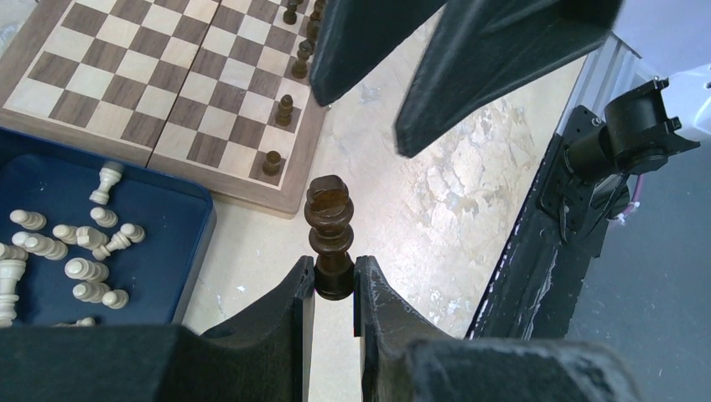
Q: Depth of point column 299, row 305 from the viewer?
[1] 9.2 cm
[2] 4.4 cm
A: 1
Q: Not the pixel distance, the real one: how far is point column 354, row 198 from point column 185, row 15?
[1] 12.3 cm
[2] 26.3 cm
[3] 5.8 cm
A: 2
Q: Please compare point column 166, row 212 and point column 354, row 198 and say which is nearer to the camera.
[1] point column 354, row 198
[2] point column 166, row 212
A: 2
Q: Please report the distance between the lens and point column 658, row 70.
[1] 63.1 cm
[2] 126.2 cm
[3] 31.5 cm
[4] 15.8 cm
A: 1
